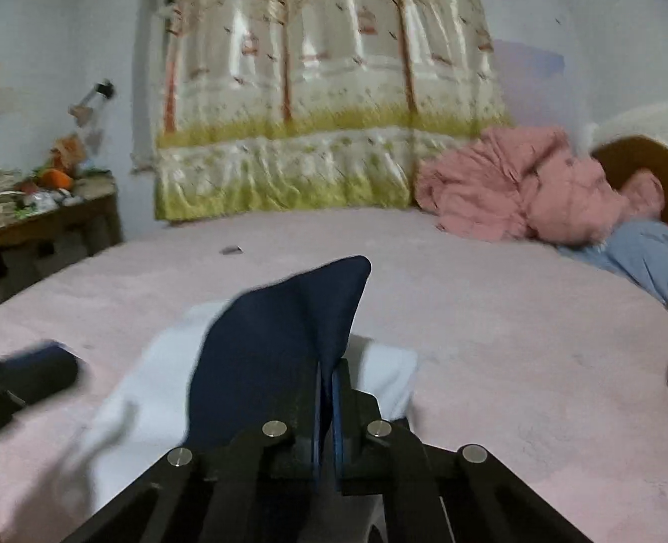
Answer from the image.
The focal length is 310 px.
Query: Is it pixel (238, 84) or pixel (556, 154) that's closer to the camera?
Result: Of the two, pixel (238, 84) and pixel (556, 154), the one nearest the camera is pixel (556, 154).
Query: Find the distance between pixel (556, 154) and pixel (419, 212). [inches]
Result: Pixel (556, 154) and pixel (419, 212) sit about 22.2 in from each other.
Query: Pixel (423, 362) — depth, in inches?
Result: The distance between the lens and pixel (423, 362) is 11.9 in.
